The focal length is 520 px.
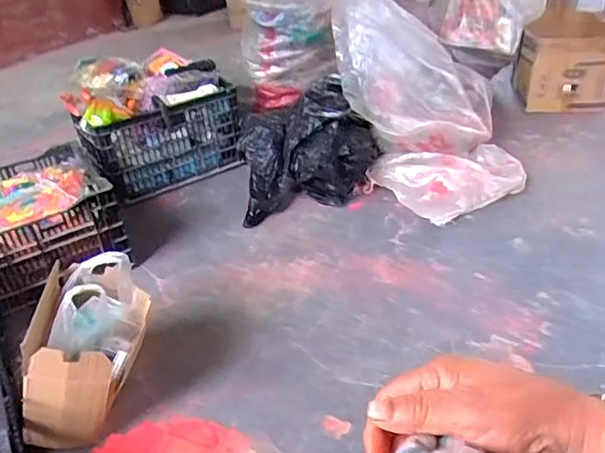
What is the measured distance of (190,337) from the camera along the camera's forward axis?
1.163m

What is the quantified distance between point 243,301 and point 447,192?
0.686 metres

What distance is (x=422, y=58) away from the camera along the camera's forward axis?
65.67 inches

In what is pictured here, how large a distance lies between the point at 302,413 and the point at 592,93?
1.759 metres

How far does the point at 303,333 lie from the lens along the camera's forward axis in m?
1.142

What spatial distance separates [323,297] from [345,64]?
31.27 inches

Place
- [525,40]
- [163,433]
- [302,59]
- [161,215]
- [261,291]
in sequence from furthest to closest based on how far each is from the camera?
[525,40], [302,59], [161,215], [261,291], [163,433]

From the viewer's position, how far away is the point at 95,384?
0.859 meters

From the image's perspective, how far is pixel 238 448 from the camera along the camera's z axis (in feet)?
2.962

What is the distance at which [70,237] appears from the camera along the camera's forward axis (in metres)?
1.271

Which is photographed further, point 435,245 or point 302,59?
point 302,59

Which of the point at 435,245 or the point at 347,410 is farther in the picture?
the point at 435,245

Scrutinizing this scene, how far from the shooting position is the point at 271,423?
93.5cm

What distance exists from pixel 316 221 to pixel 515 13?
1230 millimetres

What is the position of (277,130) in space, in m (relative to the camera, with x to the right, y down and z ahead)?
(-0.076, -0.296, 1.607)

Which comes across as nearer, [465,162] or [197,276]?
[197,276]

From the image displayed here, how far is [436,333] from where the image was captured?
111.0cm

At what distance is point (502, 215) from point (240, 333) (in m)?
0.792

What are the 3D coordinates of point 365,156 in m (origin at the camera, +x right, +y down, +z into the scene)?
(0.203, -0.227, 1.693)

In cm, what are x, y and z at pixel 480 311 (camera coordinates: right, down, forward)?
(39.2, 18.6, 115.4)

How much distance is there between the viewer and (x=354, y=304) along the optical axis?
3.957 ft

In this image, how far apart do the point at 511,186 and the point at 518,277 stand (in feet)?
1.425

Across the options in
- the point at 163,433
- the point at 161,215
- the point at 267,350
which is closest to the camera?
the point at 163,433
